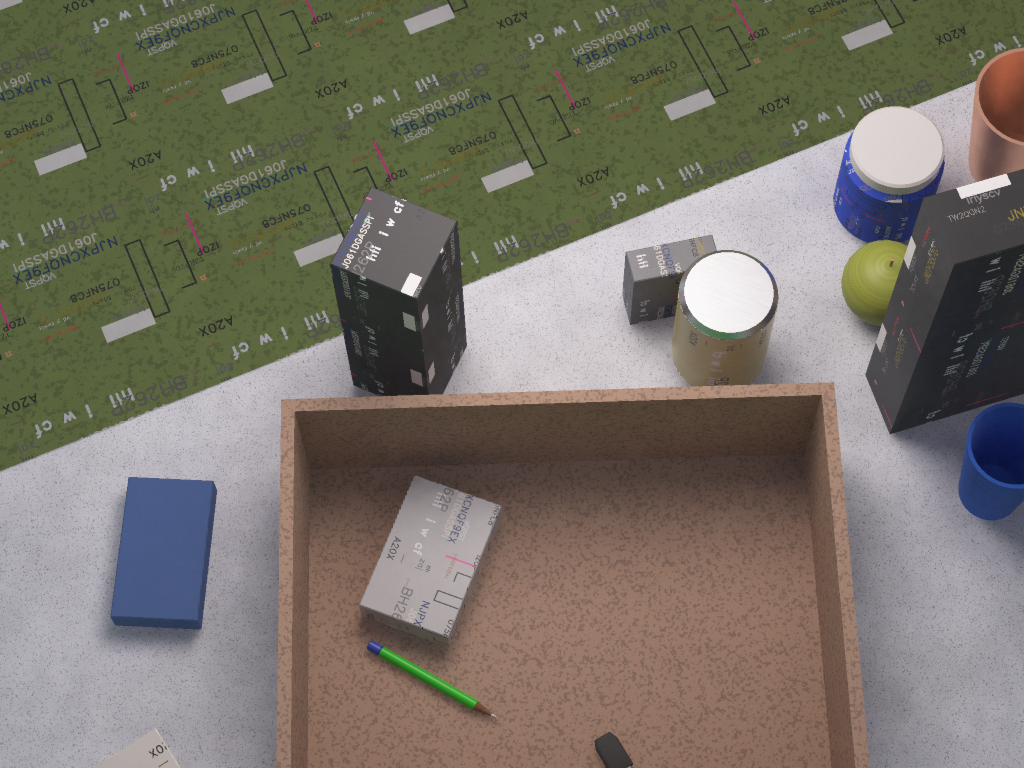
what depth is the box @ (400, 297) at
Roughly 5 feet

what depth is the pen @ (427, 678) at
Roughly 5 feet

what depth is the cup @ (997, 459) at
Roughly 6 feet

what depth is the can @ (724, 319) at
Roughly 5 feet

